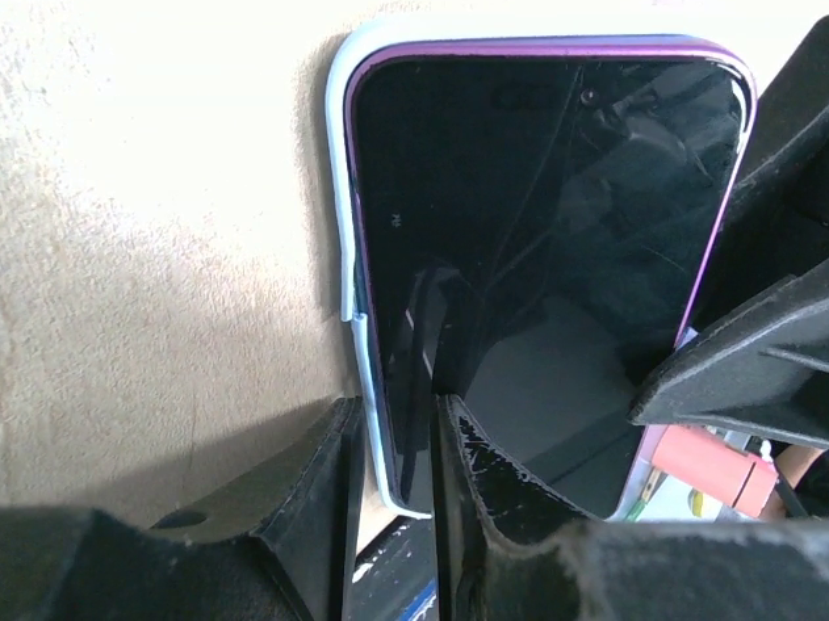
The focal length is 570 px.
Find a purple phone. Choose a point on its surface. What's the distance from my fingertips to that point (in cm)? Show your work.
Where the fingertips would meet: at (399, 407), depth ~ 14.8 cm
Purple phone: at (545, 149), depth ~ 11.4 cm
Forward = object depth - fingertip depth = 11.4 - 14.8 = -3.4 cm
Right of the fingertips ~ 3.1 cm
Down from the fingertips ~ -5.8 cm
Straight-line distance = sqrt(forward**2 + right**2 + down**2) = sqrt((-3.4)**2 + 3.1**2 + (-5.8)**2) = 7.4 cm
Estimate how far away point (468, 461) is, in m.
0.096
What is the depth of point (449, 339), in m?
0.141
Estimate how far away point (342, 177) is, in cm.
11.2
